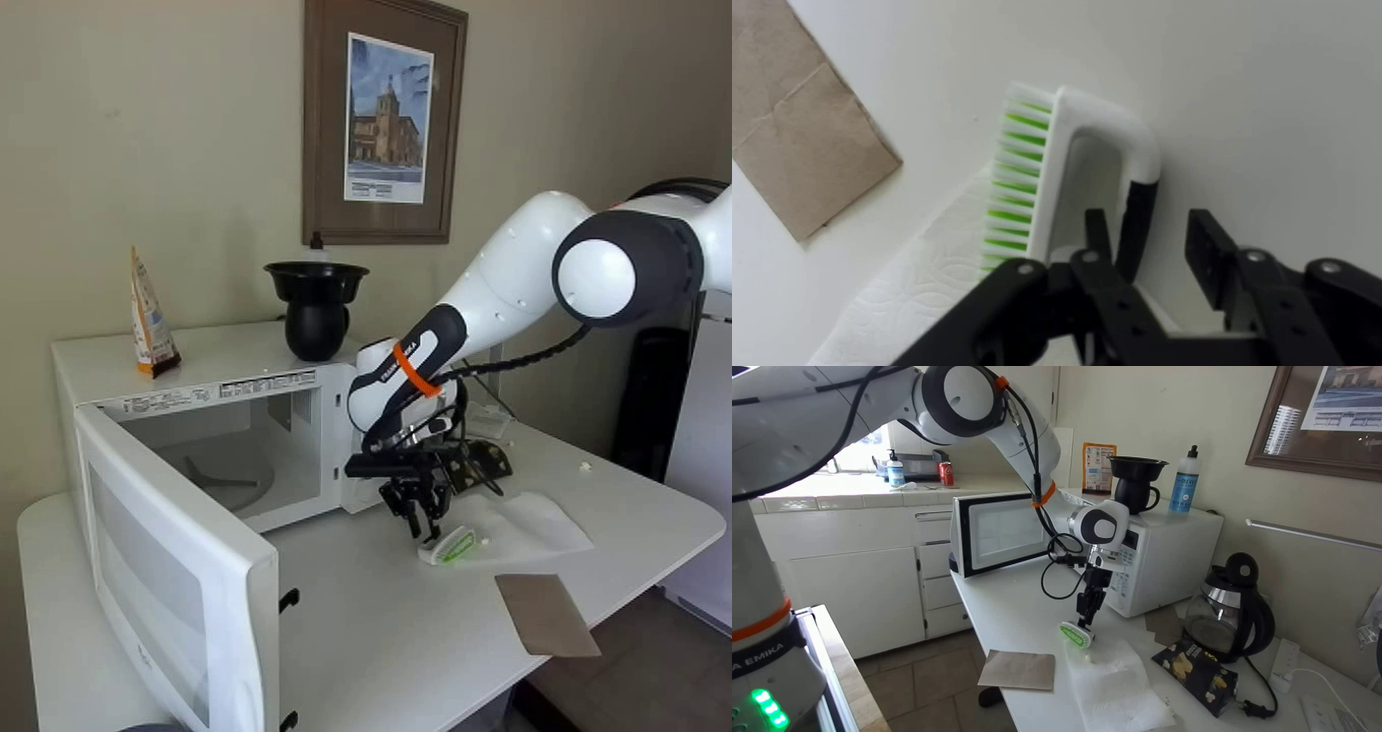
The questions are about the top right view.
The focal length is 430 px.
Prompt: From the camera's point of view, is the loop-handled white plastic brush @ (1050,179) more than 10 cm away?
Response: yes

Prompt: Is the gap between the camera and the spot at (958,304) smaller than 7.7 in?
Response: yes

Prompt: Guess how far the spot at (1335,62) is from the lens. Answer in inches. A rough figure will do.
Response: about 6 in

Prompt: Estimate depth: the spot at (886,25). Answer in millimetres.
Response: about 202 mm

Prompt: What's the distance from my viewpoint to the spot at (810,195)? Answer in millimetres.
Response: about 257 mm

